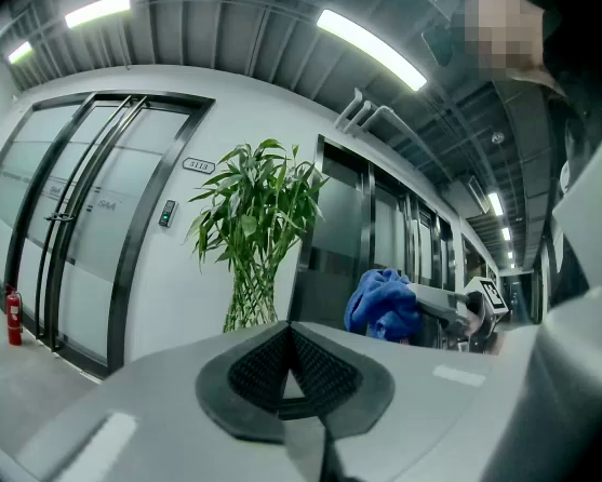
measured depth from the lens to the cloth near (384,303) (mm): 184
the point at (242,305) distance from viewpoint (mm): 650
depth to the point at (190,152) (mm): 1061
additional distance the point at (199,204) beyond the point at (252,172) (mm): 418
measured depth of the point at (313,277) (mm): 1330
